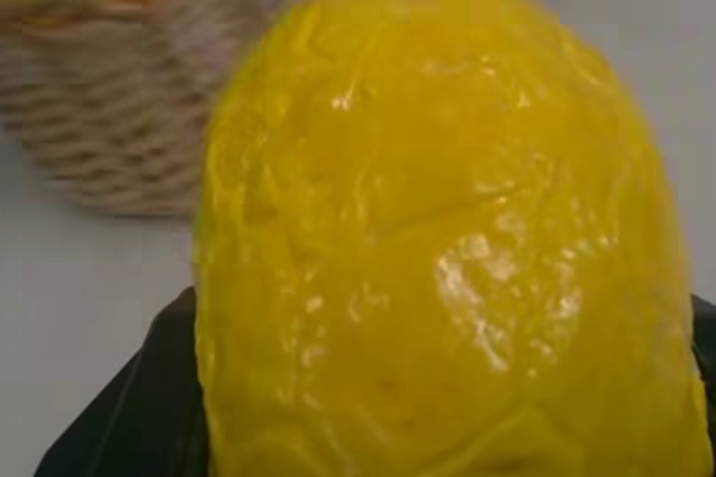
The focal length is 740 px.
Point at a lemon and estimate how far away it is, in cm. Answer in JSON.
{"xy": [461, 455], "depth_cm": 5.4}
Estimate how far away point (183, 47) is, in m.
0.230
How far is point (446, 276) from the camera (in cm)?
5.7
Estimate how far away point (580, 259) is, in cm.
5.8
